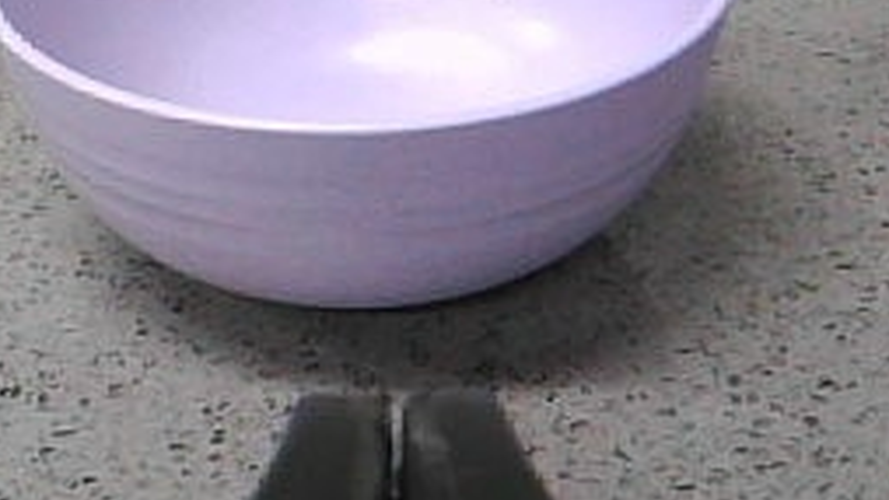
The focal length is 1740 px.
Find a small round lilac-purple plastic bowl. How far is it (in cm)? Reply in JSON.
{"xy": [358, 57], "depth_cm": 36.6}
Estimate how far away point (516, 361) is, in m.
0.301
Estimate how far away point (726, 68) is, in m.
0.396
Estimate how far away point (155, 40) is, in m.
0.353
